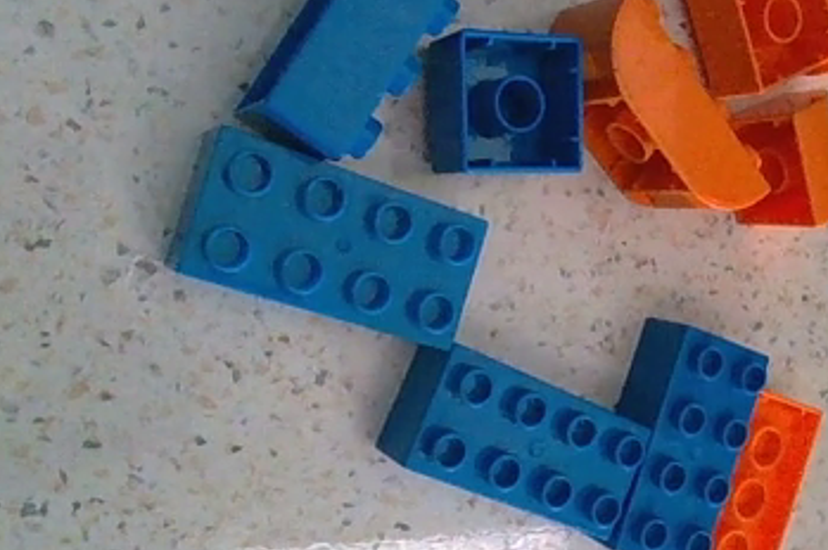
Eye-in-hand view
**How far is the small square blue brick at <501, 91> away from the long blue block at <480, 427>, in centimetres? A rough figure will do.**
approximately 8 cm

